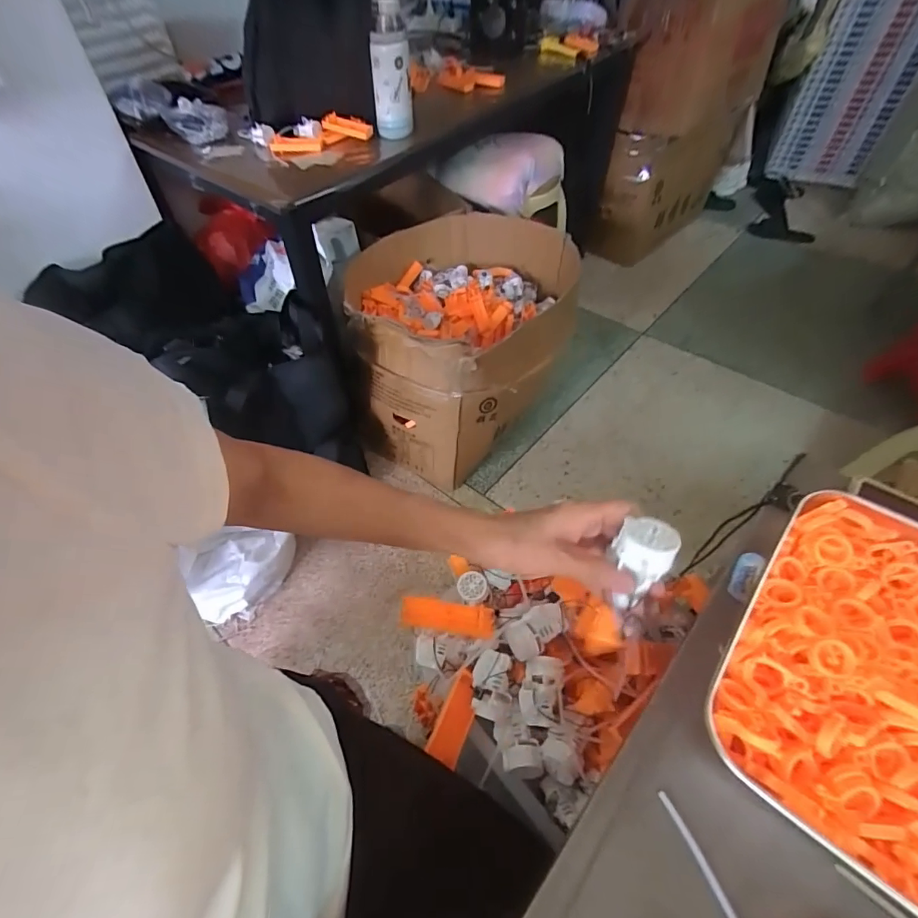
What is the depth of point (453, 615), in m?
0.55
